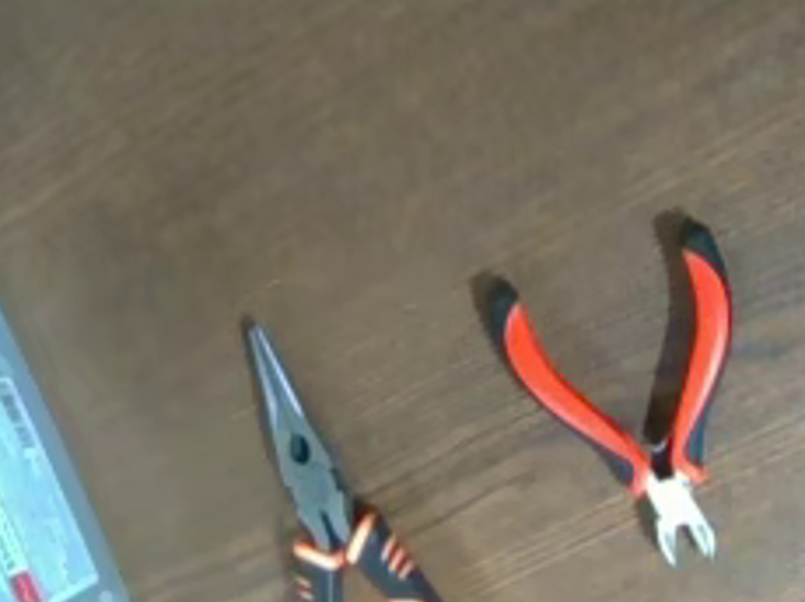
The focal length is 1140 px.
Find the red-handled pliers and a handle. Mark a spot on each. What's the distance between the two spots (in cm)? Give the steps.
Red-handled pliers: at (656, 463), depth ≈ 37.2 cm
Handle: at (554, 393), depth ≈ 37.7 cm
Offset in the image plane ≈ 3.9 cm
Depth offset = 37.7 - 37.2 = 0.5 cm
Total distance = √(offset in the image plane² + depth offset²) = √(3.9² + 0.5²) = 3.9 cm
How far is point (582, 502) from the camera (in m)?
0.385
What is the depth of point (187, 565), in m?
0.420
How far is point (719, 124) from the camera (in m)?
0.380
